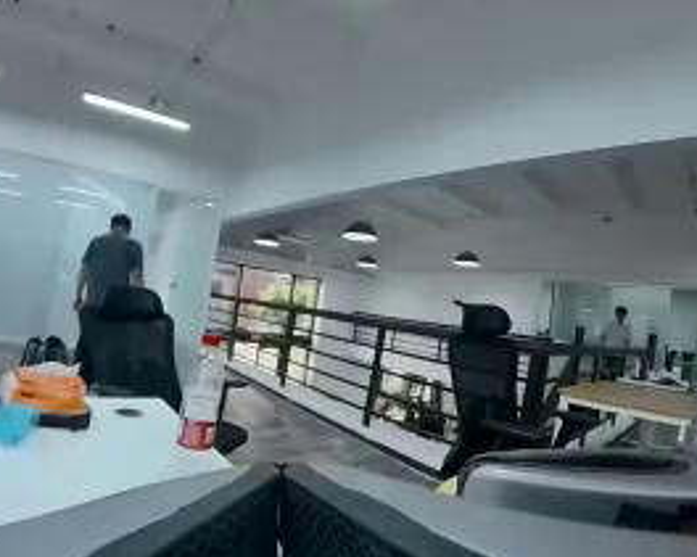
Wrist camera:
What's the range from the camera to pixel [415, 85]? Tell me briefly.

Seen from the camera, pixel [415, 85] lies at a depth of 3.24 meters.

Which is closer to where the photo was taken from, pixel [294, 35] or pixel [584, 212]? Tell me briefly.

Of pixel [584, 212] and pixel [294, 35], the one nearer the lens is pixel [294, 35].

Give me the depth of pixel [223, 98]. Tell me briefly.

From where the picture was taken, pixel [223, 98] is about 4.83 meters away.

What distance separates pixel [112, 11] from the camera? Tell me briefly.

The estimated depth of pixel [112, 11] from the camera is 3.23 meters.

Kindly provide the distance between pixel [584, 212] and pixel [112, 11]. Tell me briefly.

Straight-line distance, pixel [584, 212] to pixel [112, 11]: 6.38 meters.

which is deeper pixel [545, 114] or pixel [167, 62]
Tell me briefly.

Given pixel [545, 114] and pixel [167, 62], the farther one from the lens is pixel [167, 62].

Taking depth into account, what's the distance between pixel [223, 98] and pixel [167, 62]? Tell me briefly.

The direct distance between pixel [223, 98] and pixel [167, 62] works out to 0.92 meters.

